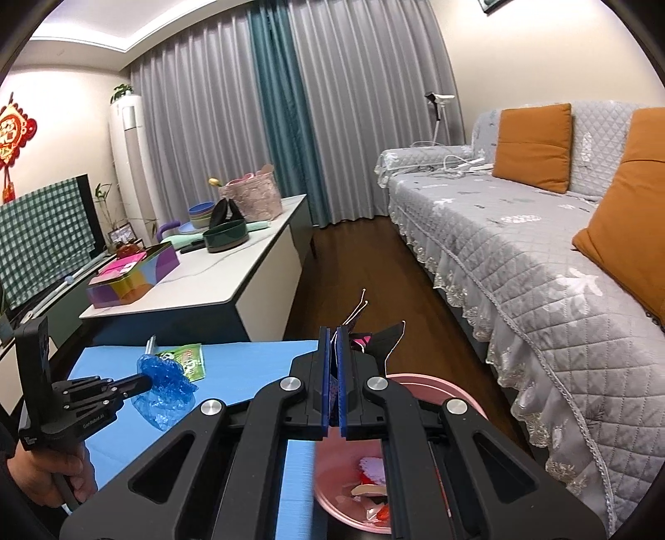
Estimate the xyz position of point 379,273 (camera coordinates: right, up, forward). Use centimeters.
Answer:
(23.9, 0.0, 129.1)

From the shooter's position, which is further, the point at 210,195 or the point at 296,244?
the point at 210,195

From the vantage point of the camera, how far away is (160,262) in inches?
23.03

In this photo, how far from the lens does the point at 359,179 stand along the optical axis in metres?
2.08

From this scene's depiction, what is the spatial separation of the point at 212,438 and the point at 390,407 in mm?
52

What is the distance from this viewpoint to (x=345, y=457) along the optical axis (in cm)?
37.3

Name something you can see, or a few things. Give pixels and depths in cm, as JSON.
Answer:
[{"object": "pink bin", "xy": [437, 384], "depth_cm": 33.7}]

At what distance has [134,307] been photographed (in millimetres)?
450

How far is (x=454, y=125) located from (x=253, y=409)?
2403mm

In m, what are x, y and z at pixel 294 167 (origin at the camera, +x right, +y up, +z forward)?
(-0.318, 0.887, 2.007)

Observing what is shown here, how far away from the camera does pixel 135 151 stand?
4.972 ft

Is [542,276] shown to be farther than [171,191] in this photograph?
No

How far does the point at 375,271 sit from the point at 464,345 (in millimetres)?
672

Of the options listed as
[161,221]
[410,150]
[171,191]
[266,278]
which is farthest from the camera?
[171,191]

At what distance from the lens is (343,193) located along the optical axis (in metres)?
2.15

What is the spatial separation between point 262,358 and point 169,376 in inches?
8.27

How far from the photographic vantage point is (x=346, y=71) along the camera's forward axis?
1.66 metres

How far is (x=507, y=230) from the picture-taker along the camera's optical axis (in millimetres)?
443
